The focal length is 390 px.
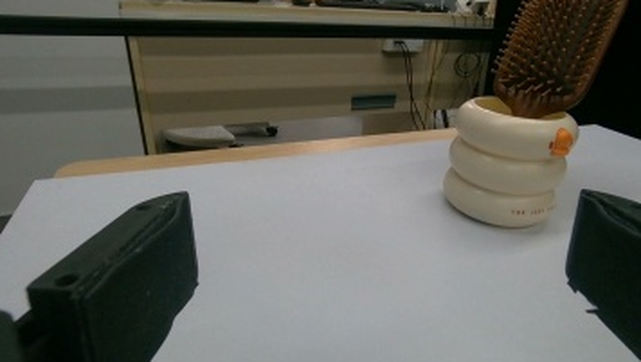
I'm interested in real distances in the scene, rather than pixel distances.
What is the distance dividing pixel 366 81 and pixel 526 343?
1469 mm

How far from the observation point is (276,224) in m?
0.340

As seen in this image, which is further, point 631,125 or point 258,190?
point 631,125

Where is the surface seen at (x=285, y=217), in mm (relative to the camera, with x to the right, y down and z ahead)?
(-31, 32, 350)

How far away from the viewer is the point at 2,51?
1.145 m

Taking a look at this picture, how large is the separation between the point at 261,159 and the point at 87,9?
1.033 meters

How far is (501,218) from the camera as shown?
0.334 m

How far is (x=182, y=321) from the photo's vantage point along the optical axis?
0.237 m

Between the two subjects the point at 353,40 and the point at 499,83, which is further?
the point at 353,40

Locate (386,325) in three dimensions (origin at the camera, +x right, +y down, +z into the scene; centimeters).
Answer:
(4.1, 8.9, 23.8)

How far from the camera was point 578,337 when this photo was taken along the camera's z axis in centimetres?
23.0

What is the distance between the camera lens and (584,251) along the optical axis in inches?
3.21

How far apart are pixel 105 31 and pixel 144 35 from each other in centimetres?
8.6

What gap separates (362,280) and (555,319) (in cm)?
12.7

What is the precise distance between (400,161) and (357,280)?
0.770 feet

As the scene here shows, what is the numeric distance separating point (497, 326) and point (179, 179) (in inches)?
12.77

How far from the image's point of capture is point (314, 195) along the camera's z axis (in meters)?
0.390

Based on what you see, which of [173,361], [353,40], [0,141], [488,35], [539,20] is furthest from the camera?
[353,40]

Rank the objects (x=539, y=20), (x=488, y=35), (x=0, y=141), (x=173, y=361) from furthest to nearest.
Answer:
1. (x=488, y=35)
2. (x=0, y=141)
3. (x=539, y=20)
4. (x=173, y=361)

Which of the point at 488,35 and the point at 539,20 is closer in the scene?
the point at 539,20

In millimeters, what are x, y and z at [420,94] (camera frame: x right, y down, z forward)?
(439, -378, 1693)

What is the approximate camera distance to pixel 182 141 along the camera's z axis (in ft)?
6.503

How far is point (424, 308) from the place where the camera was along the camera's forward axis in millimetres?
251
